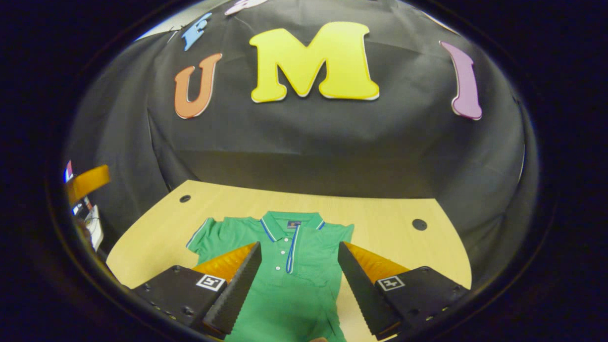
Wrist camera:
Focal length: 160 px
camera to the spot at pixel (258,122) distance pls ~43.0 centimeters
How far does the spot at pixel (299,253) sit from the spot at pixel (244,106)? ~47.2 centimeters
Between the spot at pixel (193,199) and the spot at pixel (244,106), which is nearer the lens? the spot at pixel (244,106)
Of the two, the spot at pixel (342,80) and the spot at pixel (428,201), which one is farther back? the spot at pixel (428,201)
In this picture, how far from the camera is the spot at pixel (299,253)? ~30.8 centimeters
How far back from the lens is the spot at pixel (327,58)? ~30.1 centimeters
